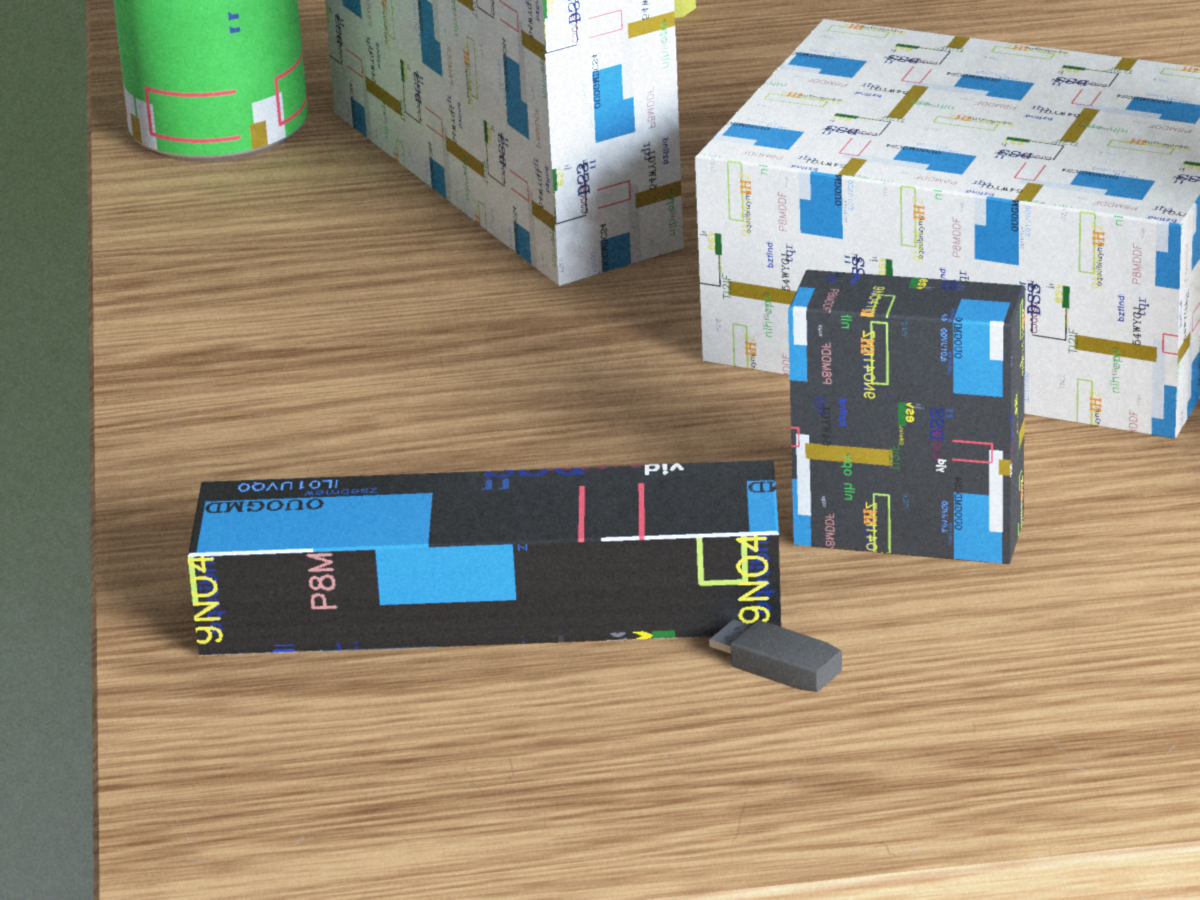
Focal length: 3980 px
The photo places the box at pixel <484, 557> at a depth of 1.27 m.
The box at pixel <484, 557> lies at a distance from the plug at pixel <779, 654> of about 0.10 m.
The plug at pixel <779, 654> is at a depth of 1.26 m.
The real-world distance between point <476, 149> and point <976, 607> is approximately 0.34 m.
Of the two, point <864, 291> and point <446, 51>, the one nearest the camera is point <864, 291>.
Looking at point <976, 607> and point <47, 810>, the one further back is point <47, 810>.
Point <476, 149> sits 1.53 m from the camera.
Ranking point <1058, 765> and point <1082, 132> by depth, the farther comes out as point <1082, 132>.
